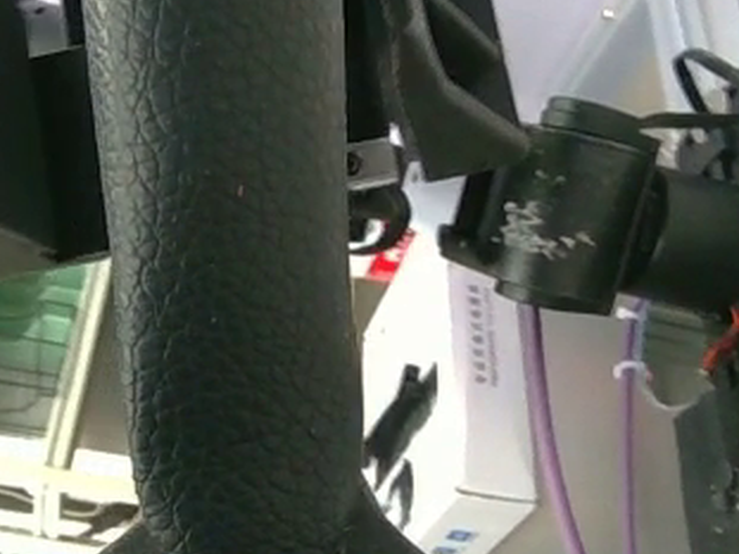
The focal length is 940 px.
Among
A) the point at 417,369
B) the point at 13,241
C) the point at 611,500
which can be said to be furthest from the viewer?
the point at 417,369

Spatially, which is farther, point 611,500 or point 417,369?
point 417,369

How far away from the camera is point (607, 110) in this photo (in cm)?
39.9

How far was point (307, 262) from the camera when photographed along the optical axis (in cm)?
8.5

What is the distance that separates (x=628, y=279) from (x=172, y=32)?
0.373m

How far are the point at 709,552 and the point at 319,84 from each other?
41.3 centimetres

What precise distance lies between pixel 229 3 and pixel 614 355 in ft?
1.694

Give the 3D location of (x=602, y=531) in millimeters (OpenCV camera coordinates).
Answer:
(132, 145, 532)

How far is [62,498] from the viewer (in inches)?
84.07

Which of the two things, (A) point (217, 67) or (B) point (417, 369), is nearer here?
(A) point (217, 67)

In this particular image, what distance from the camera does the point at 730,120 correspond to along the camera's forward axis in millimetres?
484

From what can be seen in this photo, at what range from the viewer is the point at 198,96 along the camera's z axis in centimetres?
8.0

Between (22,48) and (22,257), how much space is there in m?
0.044

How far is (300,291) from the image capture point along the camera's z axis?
0.085 m

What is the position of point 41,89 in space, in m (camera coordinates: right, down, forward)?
(-0.074, -0.042, 0.209)

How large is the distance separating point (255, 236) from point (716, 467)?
0.415m

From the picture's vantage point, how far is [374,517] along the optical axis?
0.101 m

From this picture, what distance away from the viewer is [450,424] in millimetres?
654

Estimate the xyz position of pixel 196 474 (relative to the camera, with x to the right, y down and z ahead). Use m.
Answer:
(-0.016, 0.018, 0.084)

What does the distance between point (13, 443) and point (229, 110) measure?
7.427 ft

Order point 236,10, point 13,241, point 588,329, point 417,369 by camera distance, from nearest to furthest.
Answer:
point 236,10
point 13,241
point 588,329
point 417,369

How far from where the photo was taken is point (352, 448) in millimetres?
92
